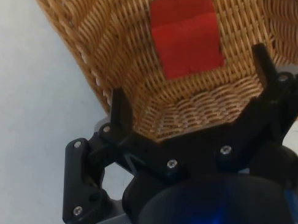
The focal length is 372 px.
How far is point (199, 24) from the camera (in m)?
0.277
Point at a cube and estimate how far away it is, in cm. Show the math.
Location: (186, 35)
Endpoints: (153, 42), (218, 24)
Size in the image = sqrt((218 - 153)^2 + (42 - 24)^2) = 67 px
True size ≈ 5.0 cm
Depth = focal length * true size / size in the image = 372 * 5.0 / 67 = 27.8 cm
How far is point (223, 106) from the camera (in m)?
0.377
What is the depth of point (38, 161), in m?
0.480
